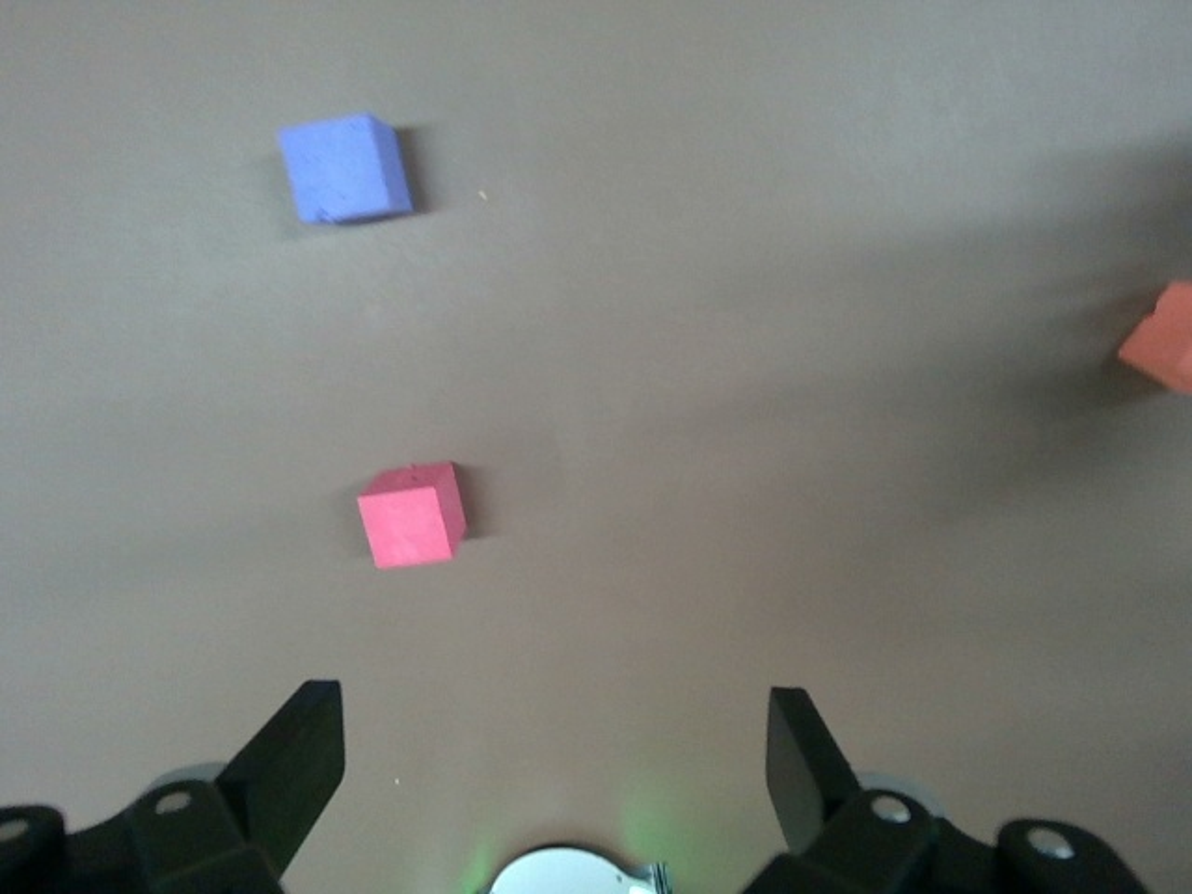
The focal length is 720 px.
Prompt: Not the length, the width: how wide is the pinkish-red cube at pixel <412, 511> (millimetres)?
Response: Somewhere near 74 millimetres.

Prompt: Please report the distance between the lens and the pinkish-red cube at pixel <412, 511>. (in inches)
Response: Looks like 21.1 inches.

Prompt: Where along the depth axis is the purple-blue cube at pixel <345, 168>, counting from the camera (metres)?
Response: I'd say 0.465 metres.

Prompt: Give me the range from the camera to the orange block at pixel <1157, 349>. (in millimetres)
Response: I'd estimate 532 millimetres.

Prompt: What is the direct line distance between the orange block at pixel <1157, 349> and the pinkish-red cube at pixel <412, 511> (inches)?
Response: It's about 22.3 inches.

